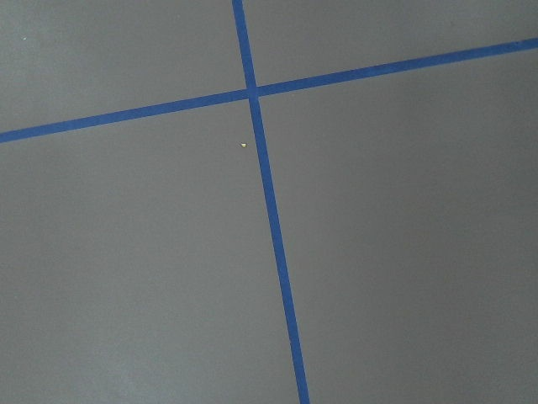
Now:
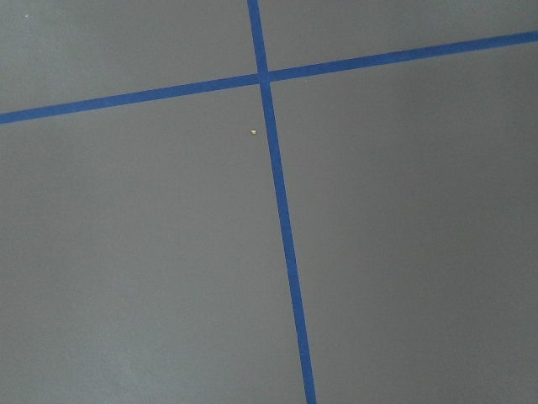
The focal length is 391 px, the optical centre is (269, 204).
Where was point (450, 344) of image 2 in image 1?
[440, 349]
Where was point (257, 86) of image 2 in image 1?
[246, 101]
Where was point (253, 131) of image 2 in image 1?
[243, 144]
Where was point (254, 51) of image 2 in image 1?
[243, 68]
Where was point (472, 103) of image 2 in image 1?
[454, 113]
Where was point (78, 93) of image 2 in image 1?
[75, 111]
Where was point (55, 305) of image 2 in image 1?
[54, 316]
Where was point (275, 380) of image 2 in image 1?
[269, 387]
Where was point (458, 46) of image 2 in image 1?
[440, 58]
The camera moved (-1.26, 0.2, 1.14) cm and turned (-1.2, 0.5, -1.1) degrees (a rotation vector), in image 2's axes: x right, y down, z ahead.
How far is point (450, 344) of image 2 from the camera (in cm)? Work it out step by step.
In image 1: (440, 349)
Lens distortion: small
Corrected for the turn = (440, 349) rotated by (1.2, -0.5, 1.1) degrees = (432, 342)
Shift in x = 432 - 450 = -18 px
Pixels from centre = 432 - 269 = 163 px
Depth = (focal length · move right - pixels from centre · move ahead) / shift = (391 · (-1.26) - 163 · 1.14) / (-18) = (-492.66 - 185.82) / (-18) = -678.48 / (-18) = 37.7 cm
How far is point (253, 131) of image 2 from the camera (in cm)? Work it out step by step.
In image 1: (243, 144)
Lens distortion: small
Corrected for the turn = (243, 144) rotated by (1.2, -0.5, 1.1) degrees = (241, 135)
Shift in x = 241 - 253 = -12 px
Pixels from centre = 241 - 269 = -28 px
Depth = (focal length · move right - pixels from centre · move ahead) / shift = (391 · (-1.26) - (-28) · 1.14) / (-12) = (-492.66 - (-31.92)) / (-12) = -460.74 / (-12) = 38.4 cm
